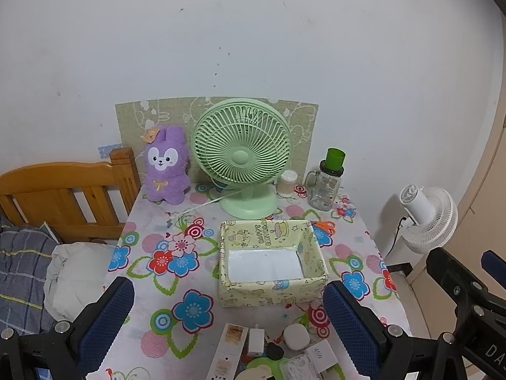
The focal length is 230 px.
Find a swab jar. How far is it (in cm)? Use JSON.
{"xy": [288, 183], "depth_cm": 66.3}
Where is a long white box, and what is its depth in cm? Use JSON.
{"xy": [227, 354], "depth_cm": 34.1}
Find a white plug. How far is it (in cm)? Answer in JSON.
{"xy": [256, 341], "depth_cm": 34.6}
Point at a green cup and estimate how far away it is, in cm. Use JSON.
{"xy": [335, 159], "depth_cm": 54.3}
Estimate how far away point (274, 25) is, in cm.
42.5
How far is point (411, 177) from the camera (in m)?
0.733
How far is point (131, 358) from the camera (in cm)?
33.7
